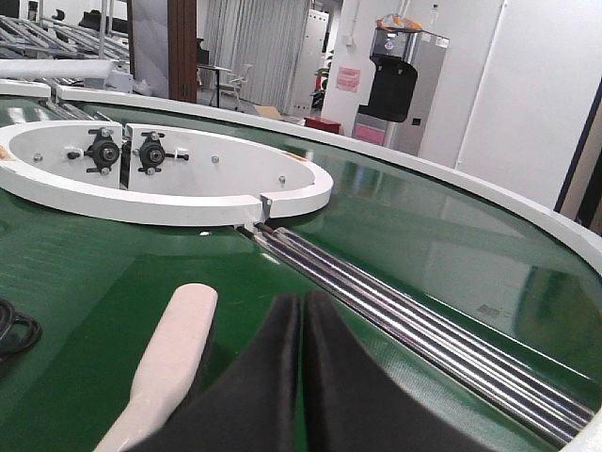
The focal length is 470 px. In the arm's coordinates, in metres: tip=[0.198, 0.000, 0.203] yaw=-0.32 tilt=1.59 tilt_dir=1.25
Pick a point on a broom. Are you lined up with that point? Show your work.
Broom: at (174, 353)
Going straight down, the gripper lands: below the picture
Offset right in the picture ~ -0.056 m
Offset up in the picture ~ 0.160 m
Picture right, in the arm's axes = (cos(yaw), sin(yaw)) = (cos(-0.32), sin(-0.32)) = (0.949, -0.315)
Picture up, in the arm's axes = (-sin(yaw), cos(yaw)) = (0.315, 0.949)
Move = offset right * picture right + offset up * picture up = -0.056 * (0.949, -0.315) + 0.160 * (0.315, 0.949) = (-0.003, 0.169) m
Goal = tip + move = (0.198, 0.000) + (-0.003, 0.169) = (0.195, 0.169) m
Length of the move = sqrt((-0.003)**2 + 0.169**2) = 0.169 m
Lined up (within 0.02 m)? 0.169 >= 0.02, so no
